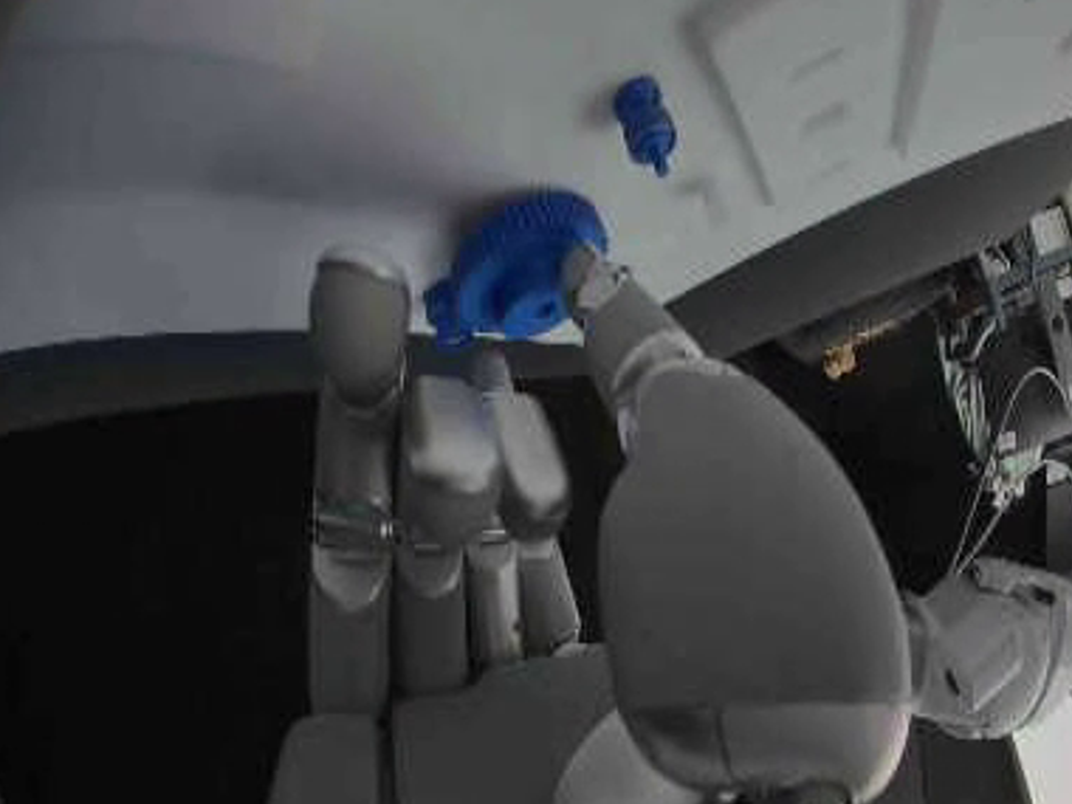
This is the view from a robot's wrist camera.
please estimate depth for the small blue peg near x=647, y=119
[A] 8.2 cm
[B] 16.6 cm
[A] 8.2 cm
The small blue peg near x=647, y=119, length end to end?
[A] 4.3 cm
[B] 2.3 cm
[B] 2.3 cm
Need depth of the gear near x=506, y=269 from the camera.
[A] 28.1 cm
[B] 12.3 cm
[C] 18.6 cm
[B] 12.3 cm
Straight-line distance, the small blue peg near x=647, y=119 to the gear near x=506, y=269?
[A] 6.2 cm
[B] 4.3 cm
[A] 6.2 cm
